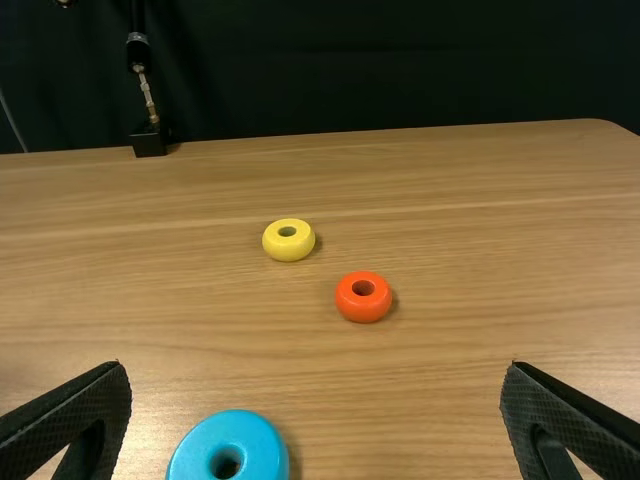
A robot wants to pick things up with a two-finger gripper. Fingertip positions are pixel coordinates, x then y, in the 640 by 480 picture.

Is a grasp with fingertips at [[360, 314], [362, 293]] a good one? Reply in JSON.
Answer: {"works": false, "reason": "too_narrow"}

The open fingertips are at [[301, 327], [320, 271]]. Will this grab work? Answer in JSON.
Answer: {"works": false, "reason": "misses"}

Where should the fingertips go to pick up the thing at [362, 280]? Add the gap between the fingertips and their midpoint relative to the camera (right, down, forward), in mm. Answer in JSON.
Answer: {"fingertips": [[322, 302], [404, 306]], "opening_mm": 64, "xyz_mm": [38, 48, 302]}

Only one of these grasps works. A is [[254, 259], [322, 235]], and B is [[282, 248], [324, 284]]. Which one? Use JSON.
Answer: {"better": "A", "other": "finger_hits_object"}

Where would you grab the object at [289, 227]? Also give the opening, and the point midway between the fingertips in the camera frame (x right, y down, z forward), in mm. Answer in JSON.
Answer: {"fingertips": [[251, 250], [326, 242]], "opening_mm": 70, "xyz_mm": [-23, 4, 367]}

